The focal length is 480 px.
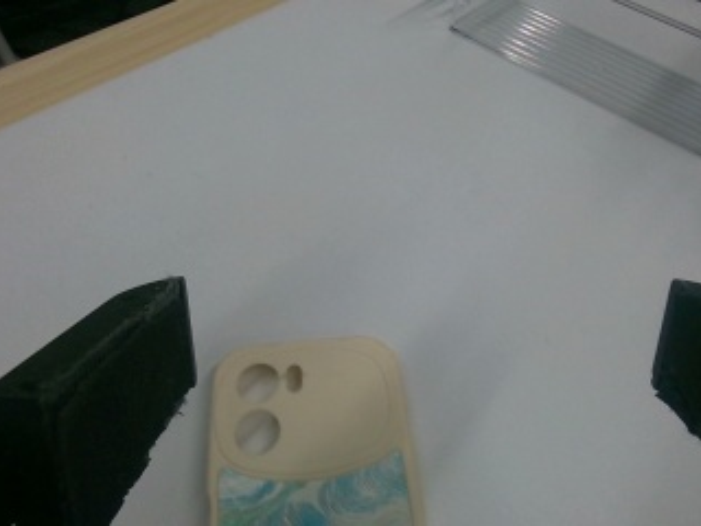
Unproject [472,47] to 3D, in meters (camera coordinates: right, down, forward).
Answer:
(0.102, -0.180, 0.390)

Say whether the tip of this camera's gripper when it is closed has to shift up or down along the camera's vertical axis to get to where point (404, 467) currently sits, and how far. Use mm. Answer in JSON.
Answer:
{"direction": "down", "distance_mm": 76}

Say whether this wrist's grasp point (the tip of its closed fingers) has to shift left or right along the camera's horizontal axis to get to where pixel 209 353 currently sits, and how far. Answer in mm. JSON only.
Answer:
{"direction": "left", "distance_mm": 83}

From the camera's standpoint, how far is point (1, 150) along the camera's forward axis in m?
0.30

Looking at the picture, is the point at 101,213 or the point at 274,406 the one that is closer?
the point at 274,406

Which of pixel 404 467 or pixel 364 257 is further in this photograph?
pixel 364 257

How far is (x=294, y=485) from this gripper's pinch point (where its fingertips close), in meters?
0.12

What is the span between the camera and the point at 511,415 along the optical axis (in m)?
0.22

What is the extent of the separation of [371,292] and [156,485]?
0.13m

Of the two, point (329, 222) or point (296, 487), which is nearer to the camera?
point (296, 487)

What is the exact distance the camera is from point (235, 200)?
28.3 cm

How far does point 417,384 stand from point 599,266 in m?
0.13

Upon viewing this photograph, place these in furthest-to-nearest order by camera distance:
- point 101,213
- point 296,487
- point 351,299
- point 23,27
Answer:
point 23,27, point 101,213, point 351,299, point 296,487

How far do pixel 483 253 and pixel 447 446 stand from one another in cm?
11.1

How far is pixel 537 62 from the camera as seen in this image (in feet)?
1.25

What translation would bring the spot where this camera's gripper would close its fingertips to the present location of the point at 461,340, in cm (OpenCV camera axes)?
(3.9, 3.2, 12.5)

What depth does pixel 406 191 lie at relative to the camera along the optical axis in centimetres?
29.3

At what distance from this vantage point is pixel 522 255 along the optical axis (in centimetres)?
27.0

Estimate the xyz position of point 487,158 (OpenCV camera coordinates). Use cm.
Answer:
(9.2, -7.0, 31.4)

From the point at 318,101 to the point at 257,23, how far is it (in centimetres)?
11.0

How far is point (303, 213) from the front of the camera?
0.918ft

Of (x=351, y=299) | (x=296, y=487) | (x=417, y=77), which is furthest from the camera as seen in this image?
(x=417, y=77)

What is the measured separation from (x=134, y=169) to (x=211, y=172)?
45mm

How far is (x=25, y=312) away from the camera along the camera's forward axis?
23.7 centimetres

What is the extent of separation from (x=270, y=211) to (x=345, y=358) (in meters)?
0.10

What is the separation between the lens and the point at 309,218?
27.9cm

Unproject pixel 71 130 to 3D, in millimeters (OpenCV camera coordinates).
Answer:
(-175, -83, 310)
